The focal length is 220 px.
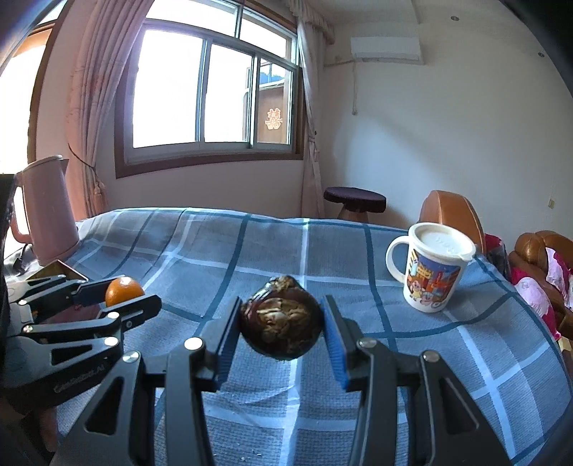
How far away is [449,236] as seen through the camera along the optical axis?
0.773 feet

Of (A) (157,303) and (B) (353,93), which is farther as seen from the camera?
(B) (353,93)

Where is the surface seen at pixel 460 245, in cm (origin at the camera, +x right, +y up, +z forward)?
(23.2, 0.0, 21.0)

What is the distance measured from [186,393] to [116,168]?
1275 millimetres

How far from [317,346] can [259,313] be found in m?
0.122

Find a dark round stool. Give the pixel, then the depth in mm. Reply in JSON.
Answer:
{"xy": [355, 201], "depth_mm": 1837}

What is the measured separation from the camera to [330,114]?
2178 millimetres

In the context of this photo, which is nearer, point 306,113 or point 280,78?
point 280,78

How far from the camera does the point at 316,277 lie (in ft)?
0.999

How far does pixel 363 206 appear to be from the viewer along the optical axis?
1838mm

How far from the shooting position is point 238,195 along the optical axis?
1705 mm

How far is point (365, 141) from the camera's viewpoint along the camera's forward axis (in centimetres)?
206.5

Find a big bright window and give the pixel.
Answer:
[211,93]

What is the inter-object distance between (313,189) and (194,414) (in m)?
2.426

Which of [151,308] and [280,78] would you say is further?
[280,78]

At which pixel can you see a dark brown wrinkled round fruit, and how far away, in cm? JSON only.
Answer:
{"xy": [280, 327], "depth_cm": 9.5}

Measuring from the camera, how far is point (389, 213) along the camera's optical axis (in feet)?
7.161

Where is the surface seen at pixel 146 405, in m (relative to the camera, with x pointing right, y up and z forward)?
(-0.046, -0.055, 0.049)

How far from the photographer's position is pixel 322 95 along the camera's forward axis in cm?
209.9

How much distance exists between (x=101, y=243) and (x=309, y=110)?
88.28 inches
